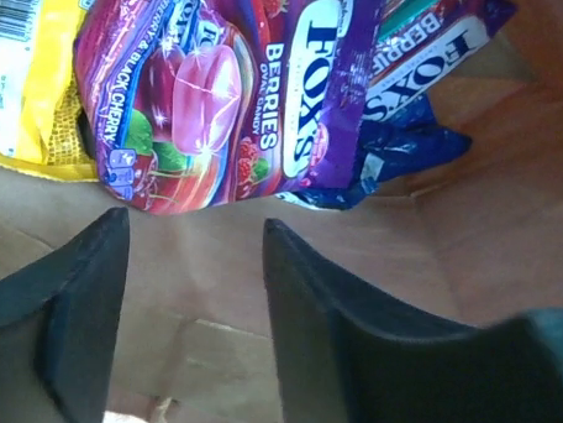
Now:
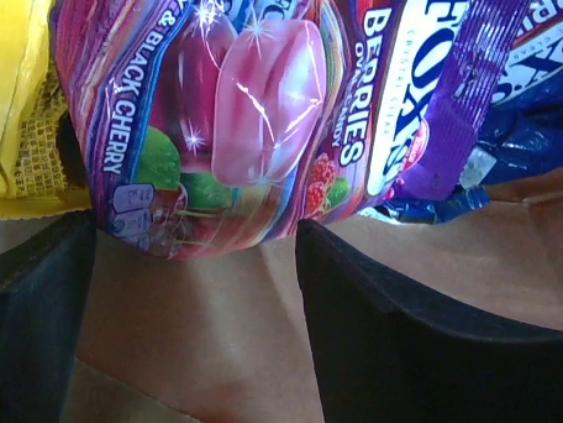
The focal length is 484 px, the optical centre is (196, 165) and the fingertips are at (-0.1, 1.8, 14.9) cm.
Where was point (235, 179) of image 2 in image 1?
[187, 148]
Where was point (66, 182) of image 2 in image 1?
[80, 153]
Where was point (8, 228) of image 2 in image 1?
[43, 184]
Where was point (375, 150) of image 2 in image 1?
[286, 141]
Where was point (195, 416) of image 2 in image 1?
[166, 308]
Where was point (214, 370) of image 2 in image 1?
[179, 285]
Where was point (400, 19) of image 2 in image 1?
[290, 51]
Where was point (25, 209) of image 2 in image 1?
[53, 173]
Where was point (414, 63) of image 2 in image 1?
[304, 80]
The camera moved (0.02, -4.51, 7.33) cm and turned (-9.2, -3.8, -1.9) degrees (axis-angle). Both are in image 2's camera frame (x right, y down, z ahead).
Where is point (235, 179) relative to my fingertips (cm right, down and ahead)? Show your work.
Same point in image 1: (187, 148)
Lens distortion: small
Without the rotation = (187, 148) rotated by (9.2, 3.8, 1.9) degrees = (221, 69)
Shift in y = 69 - 179 = -110 px
Pixels from centre = 69 - 165 = -96 px
Depth = (focal length × move down - pixels from centre × move ahead) / shift = (484 × (-4.51) - (-96) × 7.33) / (-110) = (-2182.84 - (-703.68)) / (-110) = -1479.16 / (-110) = 13.4 cm
Right of the camera = (x - centre x) × depth / focal length = (235 - 196) × 13.4 / 484 = 1.1 cm
Down from the camera = (y - centre y) × depth / focal length = (179 - 165) × 13.4 / 484 = 0.4 cm
Offset = (right, down, depth) - fingertips = (1.1, 0.4, 13.4) - (-0.1, 1.8, 14.9) = (1.2, -1.4, -1.5) cm
Between the fingers? no
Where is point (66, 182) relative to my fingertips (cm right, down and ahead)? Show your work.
Same point in image 1: (80, 153)
Lens distortion: small
Without the rotation = (80, 153) rotated by (9.2, 3.8, 1.9) degrees = (114, 72)
Shift in y = 72 - 182 = -110 px
Pixels from centre = 72 - 165 = -93 px
Depth = (focal length × move down - pixels from centre × move ahead) / shift = (484 × (-4.51) - (-93) × 7.33) / (-110) = (-2182.84 - (-681.69)) / (-110) = -1501.15 / (-110) = 13.6 cm
Right of the camera = (x - centre x) × depth / focal length = (66 - 196) × 13.6 / 484 = -3.7 cm
Down from the camera = (y - centre y) × depth / focal length = (182 - 165) × 13.6 / 484 = 0.5 cm
Offset = (right, down, depth) - fingertips = (-3.7, 0.5, 13.6) - (-0.1, 1.8, 14.9) = (-3.6, -1.3, -1.3) cm
Between the fingers? no
